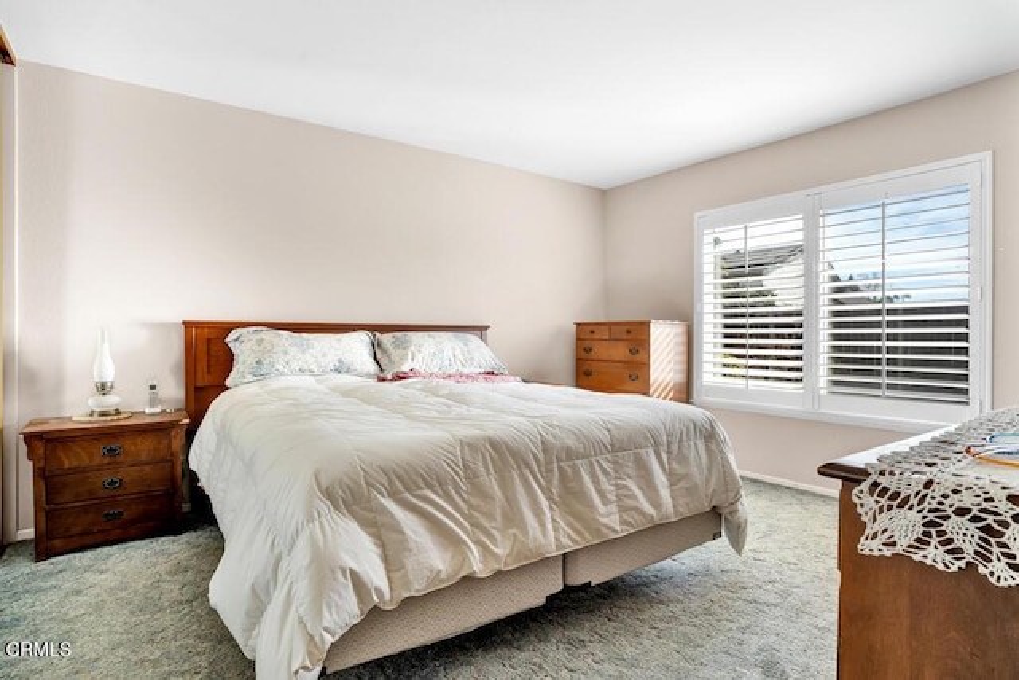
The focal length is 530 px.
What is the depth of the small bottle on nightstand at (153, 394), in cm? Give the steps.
Endpoints: (156, 380), (151, 414)
Physical span ≈ 18.7 cm
Span in pixels = √((156 - 151)² + (414 - 380)²) = 34 px
Depth = focal length × physical span / span in pixels = 530 × 18.7 / 34 = 291.5 cm
